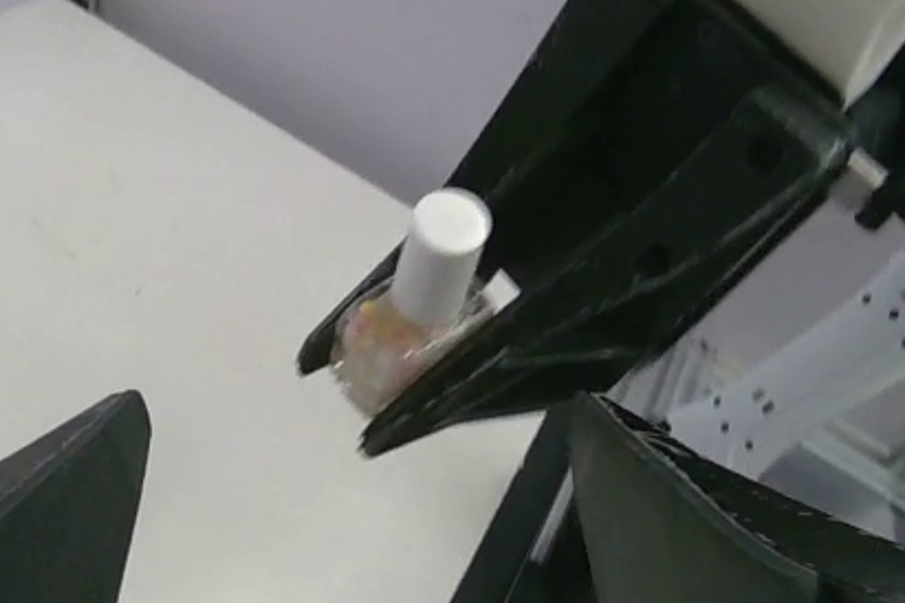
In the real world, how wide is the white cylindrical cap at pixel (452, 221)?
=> Approx. 16mm.
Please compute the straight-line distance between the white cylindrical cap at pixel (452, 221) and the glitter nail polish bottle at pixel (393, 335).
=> Approx. 36mm.
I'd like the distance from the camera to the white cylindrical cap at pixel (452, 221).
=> Approx. 178mm.
